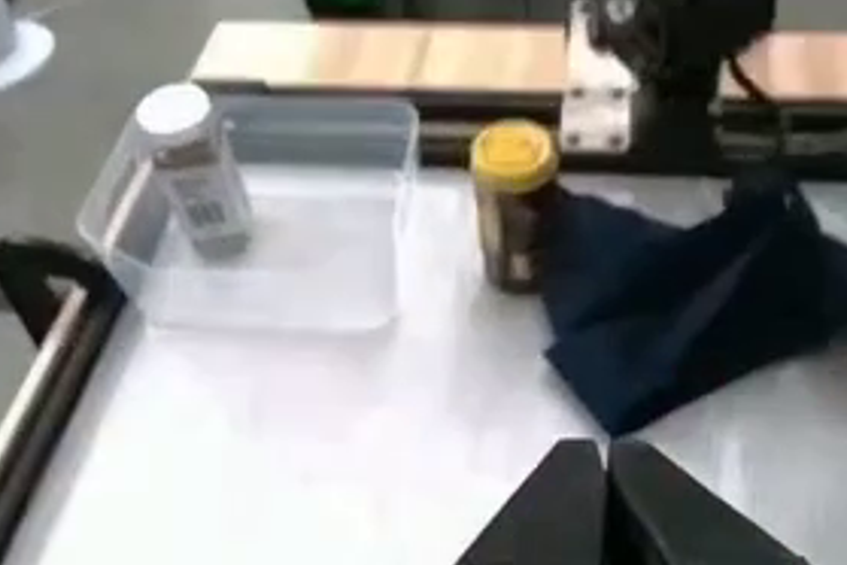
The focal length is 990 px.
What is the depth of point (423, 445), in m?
0.573
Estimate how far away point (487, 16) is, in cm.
232.8
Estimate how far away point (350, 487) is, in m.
0.557
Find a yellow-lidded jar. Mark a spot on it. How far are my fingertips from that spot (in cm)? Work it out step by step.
Where the fingertips would meet: pixel (610, 491), depth ≈ 11.0 cm
Yellow-lidded jar: pixel (517, 156), depth ≈ 57.5 cm
Forward = object depth - fingertip depth = 57.5 - 11.0 = 46.5 cm
Right of the fingertips ≈ -1.1 cm
Down from the fingertips ≈ -11.4 cm
Total distance = √(forward² + right² + down²) = √(46.5² + (-1.1)² + (-11.4)²) = 47.9 cm
